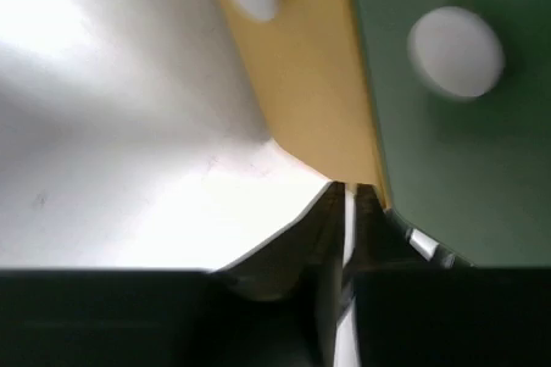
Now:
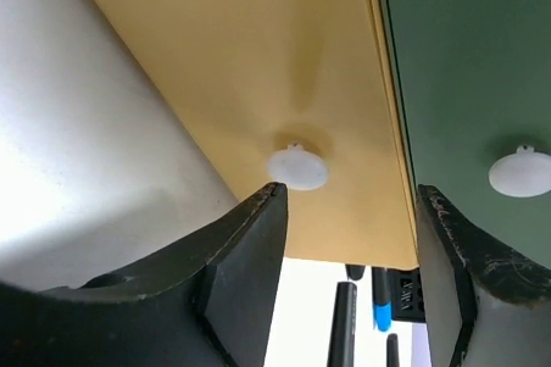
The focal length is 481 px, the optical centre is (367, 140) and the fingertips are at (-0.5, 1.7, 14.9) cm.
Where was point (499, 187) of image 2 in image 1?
[429, 69]
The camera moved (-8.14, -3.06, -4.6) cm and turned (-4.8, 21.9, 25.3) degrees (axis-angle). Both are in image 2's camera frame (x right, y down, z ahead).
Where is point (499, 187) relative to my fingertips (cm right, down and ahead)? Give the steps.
Match in image 1: (429, 69)
Lens distortion: small
Corrected for the turn = (429, 69) rotated by (4.8, -21.9, -25.3) degrees = (199, 46)
Parallax in x = 199 - 499 = -300 px
Pixels from centre = 199 - 367 = -168 px
Depth = (focal length * move right - pixels from centre * move ahead) / parallax = (481 * (-8.14) - (-168) * (-4.6)) / (-300) = (-3915.34 - 772.8) / (-300) = -4688.14 / (-300) = 15.6 cm
Right of the camera = (x - centre x) * depth / focal length = (499 - 367) * 15.6 / 481 = 4.3 cm
Down from the camera = (y - centre y) * depth / focal length = (187 - 140) * 15.6 / 481 = 1.5 cm
Offset = (right, down, depth) - fingertips = (4.3, 1.5, 15.6) - (-0.5, 1.7, 14.9) = (4.8, -0.2, 0.7) cm
Between the fingers? maybe
